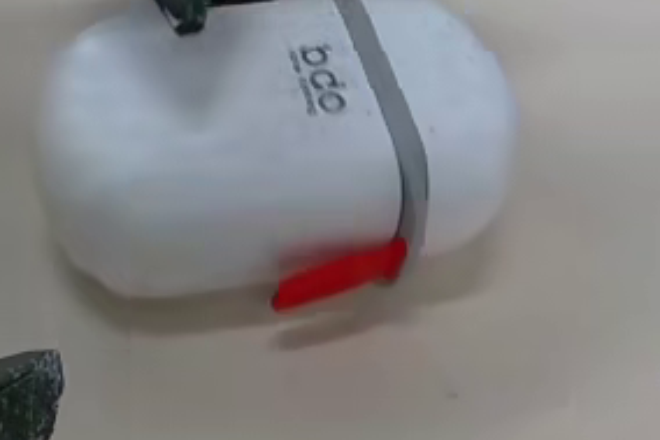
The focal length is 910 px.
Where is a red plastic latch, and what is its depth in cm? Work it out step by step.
Location: (363, 266)
Opposite edges: (272, 300), (404, 255)
Apparent span = √((404 - 272)² + (300 - 255)²) = 139 px
True span ≈ 3.0 cm
Depth = focal length · true span / apparent span = 910 · 3.0 / 139 = 19.6 cm
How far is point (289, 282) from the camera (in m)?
0.196
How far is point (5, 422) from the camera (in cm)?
8.6
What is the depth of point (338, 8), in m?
0.213
